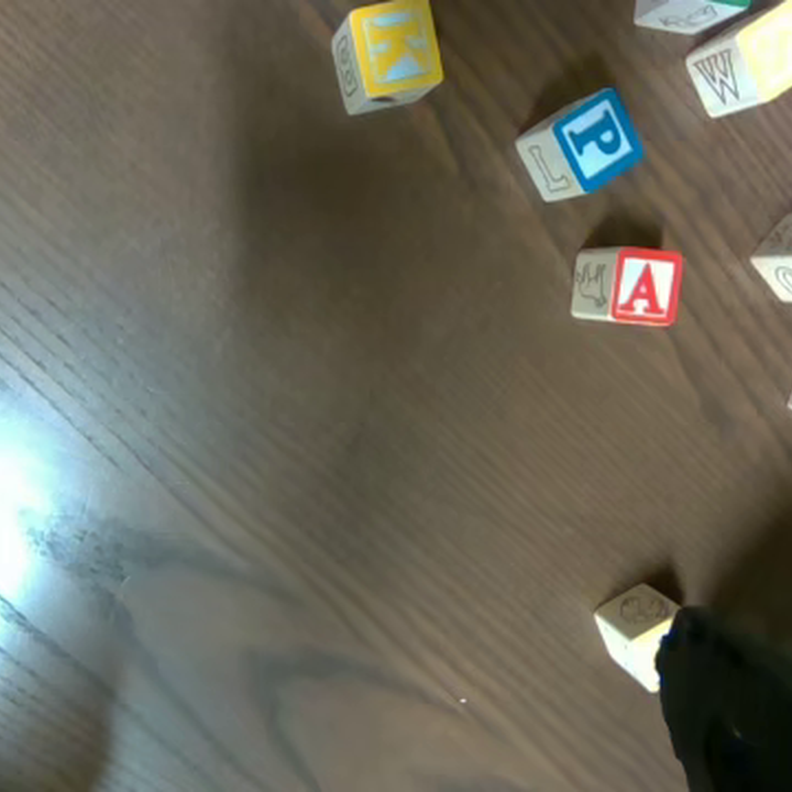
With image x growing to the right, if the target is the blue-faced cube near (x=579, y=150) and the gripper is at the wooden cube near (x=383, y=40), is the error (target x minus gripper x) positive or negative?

positive

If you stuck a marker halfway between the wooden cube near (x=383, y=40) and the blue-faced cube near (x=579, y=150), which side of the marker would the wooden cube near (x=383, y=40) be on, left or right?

left

